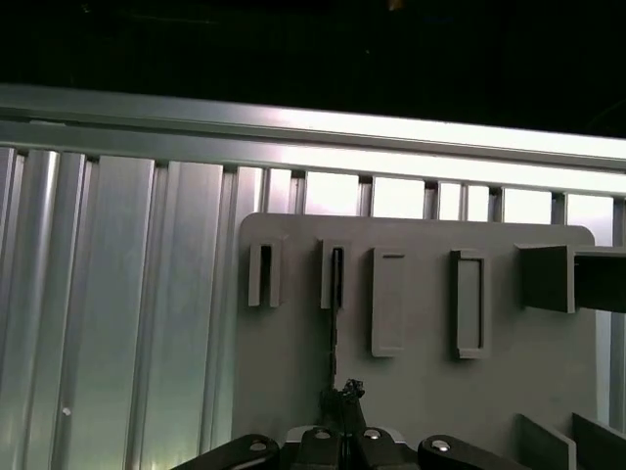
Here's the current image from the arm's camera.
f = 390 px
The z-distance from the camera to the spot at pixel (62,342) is twenty-one centimetres.
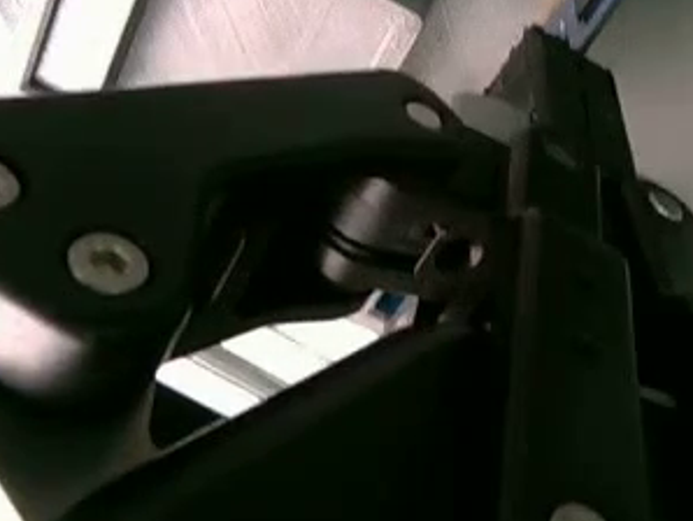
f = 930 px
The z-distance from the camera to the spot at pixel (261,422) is eight centimetres.
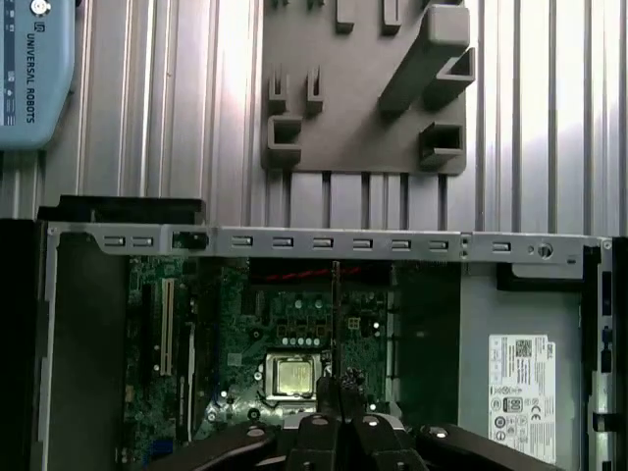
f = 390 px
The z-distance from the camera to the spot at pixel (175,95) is thirty-eight centimetres.
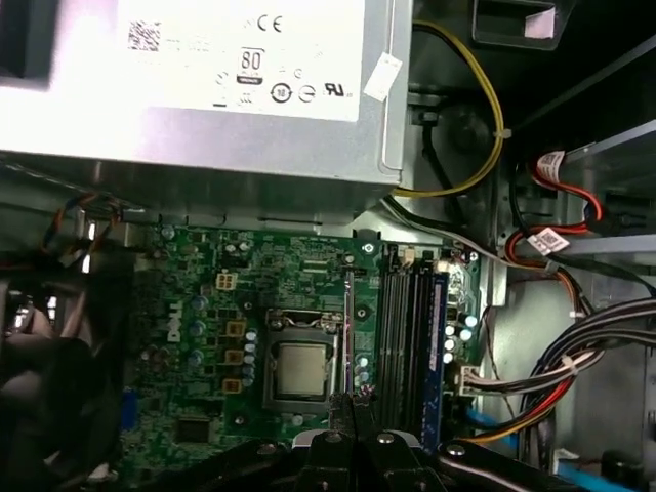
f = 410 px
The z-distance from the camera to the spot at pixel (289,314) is twenty-seven centimetres.
